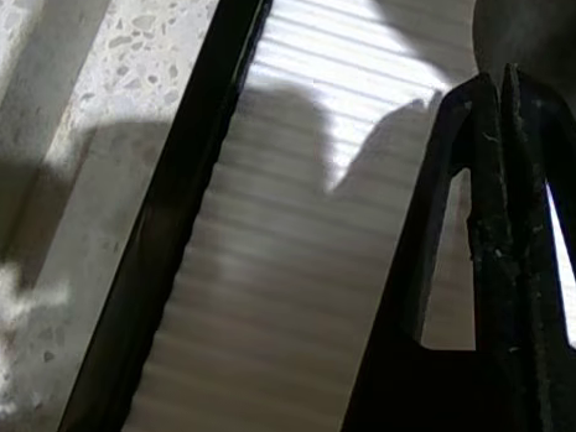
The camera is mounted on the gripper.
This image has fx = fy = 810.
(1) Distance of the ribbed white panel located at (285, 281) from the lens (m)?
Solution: About 0.150 m.
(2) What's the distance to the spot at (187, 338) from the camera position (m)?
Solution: 0.147 m, roughly.
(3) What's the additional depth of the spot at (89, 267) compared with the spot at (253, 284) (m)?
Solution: It's 0.050 m farther away.
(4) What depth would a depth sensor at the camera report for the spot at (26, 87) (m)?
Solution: Estimated at 0.178 m.
